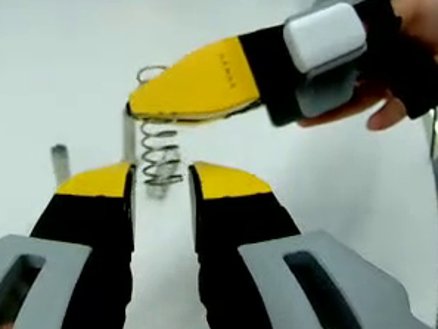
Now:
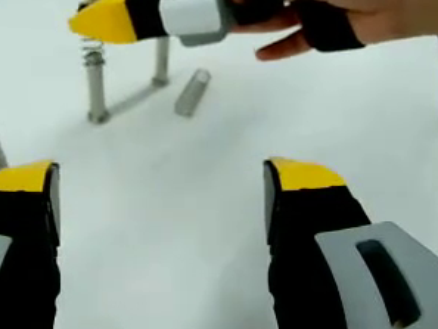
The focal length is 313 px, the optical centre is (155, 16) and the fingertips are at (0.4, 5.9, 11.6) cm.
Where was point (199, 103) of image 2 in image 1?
[171, 184]
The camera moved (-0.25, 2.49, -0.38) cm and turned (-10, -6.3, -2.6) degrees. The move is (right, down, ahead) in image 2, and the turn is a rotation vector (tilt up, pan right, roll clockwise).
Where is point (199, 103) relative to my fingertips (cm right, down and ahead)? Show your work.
Match in image 1: (171, 184)
Lens distortion: too large to triangulate
Depth by eye ~ 25.3 cm
Right of the camera ~ 3.6 cm
Down from the camera ~ 7.2 cm
From the fingertips = (right, down, depth) - fingertips = (3.6, 7.2, 25.3) - (0.4, 5.9, 11.6) = (3.2, 1.3, 13.7) cm
If I closed now, would that point be between the fingertips? no
